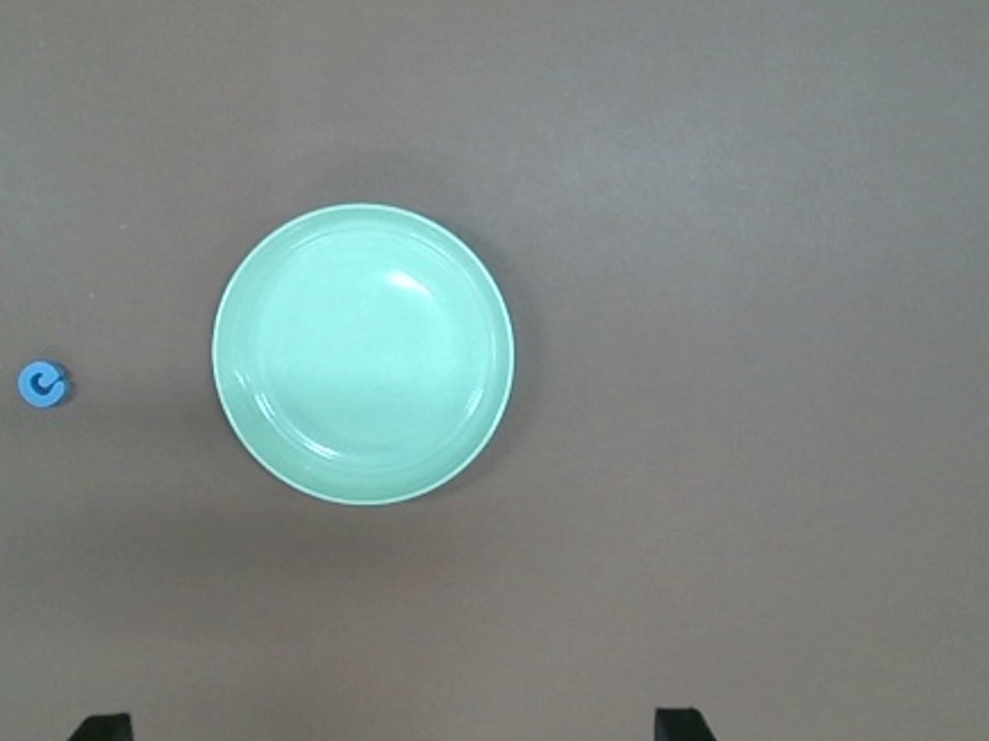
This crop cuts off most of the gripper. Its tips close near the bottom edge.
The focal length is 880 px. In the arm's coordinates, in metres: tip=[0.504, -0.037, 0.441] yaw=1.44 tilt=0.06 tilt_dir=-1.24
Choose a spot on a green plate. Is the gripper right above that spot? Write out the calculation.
Green plate: pixel (364, 335)
Spot straight below the gripper: (463, 403)
Gap right in the picture ≈ -0.066 m
Gap up in the picture ≈ 0.047 m
Picture right, in the arm's axes = (cos(yaw), sin(yaw)) = (cos(1.44), sin(1.44)) = (0.130, 0.991)
Picture up, in the arm's axes = (-sin(yaw), cos(yaw)) = (-0.991, 0.130)
Move = gap right · picture right + gap up · picture up = -0.066 · (0.130, 0.991) + 0.047 · (-0.991, 0.130) = (-0.055, -0.059) m
Goal = tip + move = (0.504, -0.037) + (-0.055, -0.059) = (0.449, -0.096) m
Length of the move = √((-0.055)² + (-0.059)²) = 0.081 m
Lined up (within 0.02 m)? 0.081 ≥ 0.02, so no
